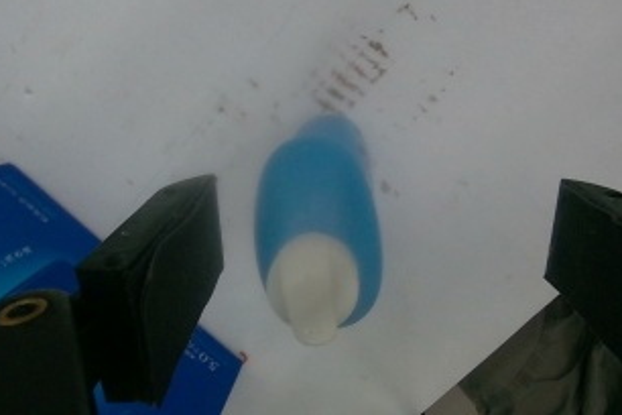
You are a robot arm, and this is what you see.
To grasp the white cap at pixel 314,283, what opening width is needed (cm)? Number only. 3.3
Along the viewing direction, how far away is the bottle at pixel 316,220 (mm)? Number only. 170
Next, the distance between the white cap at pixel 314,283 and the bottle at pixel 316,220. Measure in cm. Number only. 2.8
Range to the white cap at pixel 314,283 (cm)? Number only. 15.0
